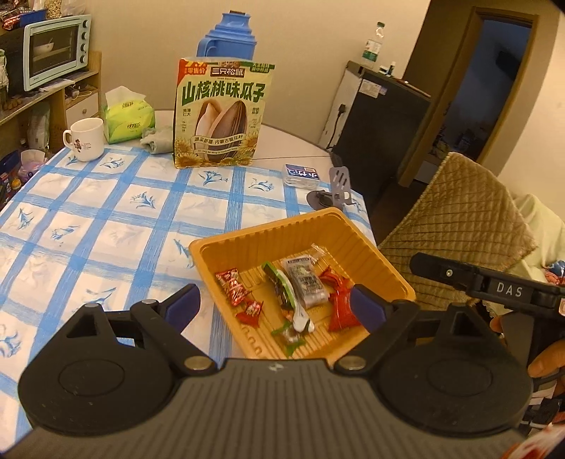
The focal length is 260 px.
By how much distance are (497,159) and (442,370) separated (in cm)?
206.8

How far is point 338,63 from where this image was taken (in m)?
1.015

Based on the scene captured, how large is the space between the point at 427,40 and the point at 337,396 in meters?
2.842

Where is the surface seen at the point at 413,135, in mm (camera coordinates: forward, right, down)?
(908, 554, -351)

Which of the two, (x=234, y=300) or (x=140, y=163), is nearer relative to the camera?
(x=234, y=300)

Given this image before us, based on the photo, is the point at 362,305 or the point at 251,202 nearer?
the point at 362,305

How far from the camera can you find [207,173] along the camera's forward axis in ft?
1.871

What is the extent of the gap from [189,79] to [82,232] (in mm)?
337

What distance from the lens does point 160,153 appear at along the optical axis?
583 mm

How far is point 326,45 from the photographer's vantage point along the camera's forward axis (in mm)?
958

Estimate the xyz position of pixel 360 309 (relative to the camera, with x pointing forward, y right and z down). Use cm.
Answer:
(12.0, 4.2, 4.2)

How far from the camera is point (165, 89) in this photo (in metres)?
1.106

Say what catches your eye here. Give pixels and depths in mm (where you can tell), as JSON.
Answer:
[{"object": "orange ribbed plastic tray", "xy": [339, 230], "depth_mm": 460}, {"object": "small clear blue-labelled box", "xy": [302, 175]}, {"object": "white ceramic mug", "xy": [87, 139], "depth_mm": 458}, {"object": "crumpled grey cloth", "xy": [157, 141], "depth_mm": 556}, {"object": "green tissue pack", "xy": [129, 118], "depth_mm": 566}, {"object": "upright green sunflower-seed bag", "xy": [221, 113], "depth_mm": 508}]

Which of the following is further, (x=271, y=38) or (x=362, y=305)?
(x=271, y=38)

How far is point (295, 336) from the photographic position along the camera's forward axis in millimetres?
323

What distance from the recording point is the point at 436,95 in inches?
80.47

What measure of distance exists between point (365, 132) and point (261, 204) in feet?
2.018

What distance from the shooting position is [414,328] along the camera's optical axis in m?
0.081
